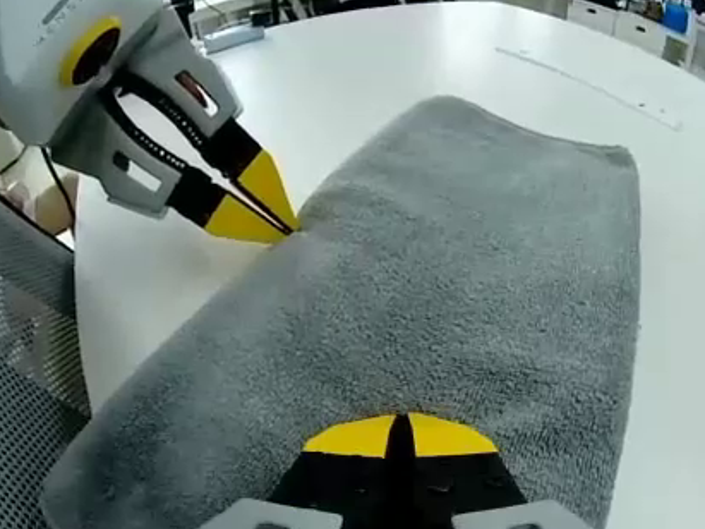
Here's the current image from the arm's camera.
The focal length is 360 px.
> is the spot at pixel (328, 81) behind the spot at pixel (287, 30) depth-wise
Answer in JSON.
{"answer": false}
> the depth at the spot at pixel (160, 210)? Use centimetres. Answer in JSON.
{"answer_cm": 15.1}
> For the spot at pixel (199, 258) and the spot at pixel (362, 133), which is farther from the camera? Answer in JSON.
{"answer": "spot at pixel (362, 133)"}
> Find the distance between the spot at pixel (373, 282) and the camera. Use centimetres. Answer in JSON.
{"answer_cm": 15.9}
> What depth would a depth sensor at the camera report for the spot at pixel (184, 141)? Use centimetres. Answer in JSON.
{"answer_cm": 29.6}
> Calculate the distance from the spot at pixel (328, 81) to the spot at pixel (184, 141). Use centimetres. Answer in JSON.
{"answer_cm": 16.6}
